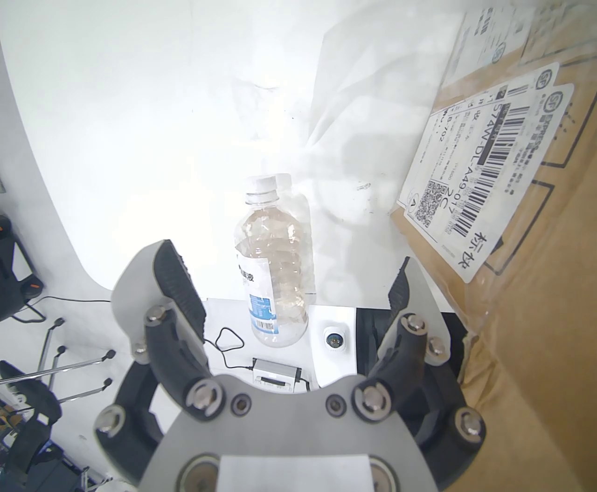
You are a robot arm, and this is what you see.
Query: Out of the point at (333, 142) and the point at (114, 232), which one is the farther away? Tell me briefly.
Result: The point at (114, 232) sits farther back.
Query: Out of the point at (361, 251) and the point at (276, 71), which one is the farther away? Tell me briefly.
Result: The point at (361, 251) sits farther back.
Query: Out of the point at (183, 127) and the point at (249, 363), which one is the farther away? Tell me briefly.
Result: The point at (249, 363) sits farther back.
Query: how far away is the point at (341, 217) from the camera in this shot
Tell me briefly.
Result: That's 0.235 meters.
